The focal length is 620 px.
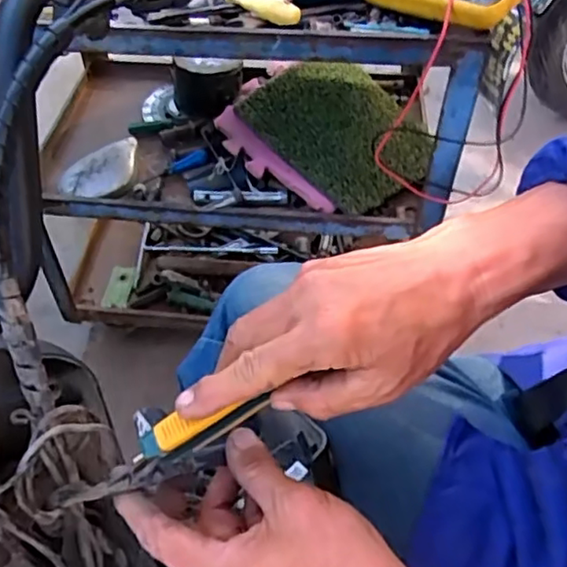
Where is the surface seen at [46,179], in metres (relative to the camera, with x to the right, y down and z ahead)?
(-0.386, -0.172, 0.970)

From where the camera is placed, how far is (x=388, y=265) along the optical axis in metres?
0.35

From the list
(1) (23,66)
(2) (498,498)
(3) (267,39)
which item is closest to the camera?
(1) (23,66)

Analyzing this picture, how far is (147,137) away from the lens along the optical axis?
1.00 meters

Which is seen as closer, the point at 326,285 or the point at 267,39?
the point at 326,285

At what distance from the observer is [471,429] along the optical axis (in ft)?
1.59

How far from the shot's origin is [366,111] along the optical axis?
3.237 feet

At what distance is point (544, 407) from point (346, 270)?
22.6 cm

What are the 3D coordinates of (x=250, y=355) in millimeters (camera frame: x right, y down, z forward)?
(-19, 35, 335)

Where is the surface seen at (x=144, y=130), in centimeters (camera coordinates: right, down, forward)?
(-23.6, -25.9, 100.2)

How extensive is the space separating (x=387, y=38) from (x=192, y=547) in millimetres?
541

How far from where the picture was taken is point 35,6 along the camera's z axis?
0.32 meters

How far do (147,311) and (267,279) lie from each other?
63.0 centimetres

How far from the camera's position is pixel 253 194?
3.138ft

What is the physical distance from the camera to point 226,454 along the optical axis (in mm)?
399

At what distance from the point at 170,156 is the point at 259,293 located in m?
0.54

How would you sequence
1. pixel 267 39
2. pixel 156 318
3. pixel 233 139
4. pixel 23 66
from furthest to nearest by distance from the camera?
1. pixel 156 318
2. pixel 233 139
3. pixel 267 39
4. pixel 23 66

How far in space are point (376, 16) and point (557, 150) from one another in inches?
17.26

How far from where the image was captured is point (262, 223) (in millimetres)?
905

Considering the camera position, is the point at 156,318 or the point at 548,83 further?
the point at 548,83

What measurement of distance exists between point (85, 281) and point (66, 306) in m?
0.09

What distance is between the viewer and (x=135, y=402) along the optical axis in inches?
45.71

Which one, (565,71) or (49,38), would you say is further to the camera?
(565,71)
